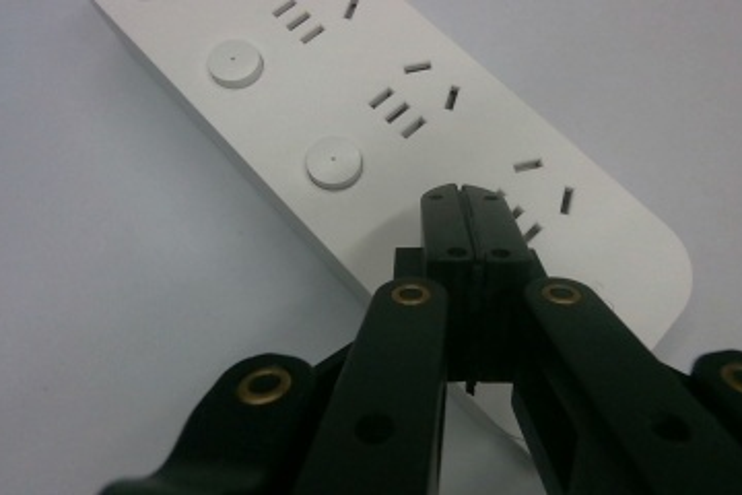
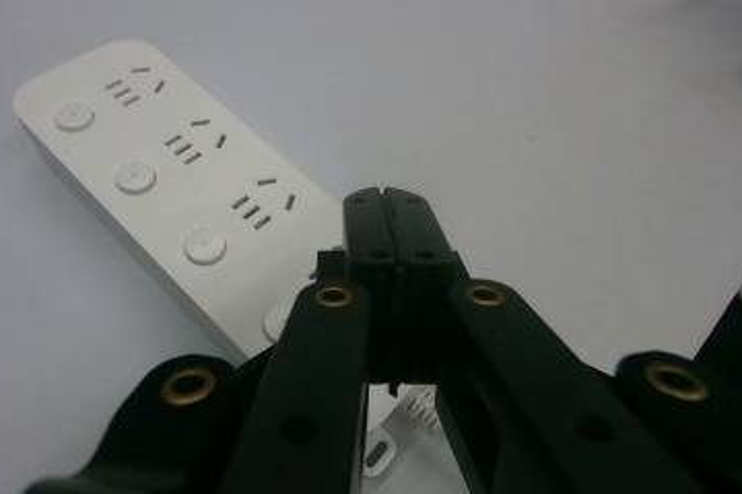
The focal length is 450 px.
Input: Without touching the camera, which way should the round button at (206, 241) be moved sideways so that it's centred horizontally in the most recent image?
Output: right
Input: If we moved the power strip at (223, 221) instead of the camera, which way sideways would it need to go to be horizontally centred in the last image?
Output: right
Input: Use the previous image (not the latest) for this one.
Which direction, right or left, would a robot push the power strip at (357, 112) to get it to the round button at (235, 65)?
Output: left
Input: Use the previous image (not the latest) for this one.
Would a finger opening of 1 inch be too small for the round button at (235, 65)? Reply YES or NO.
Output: NO
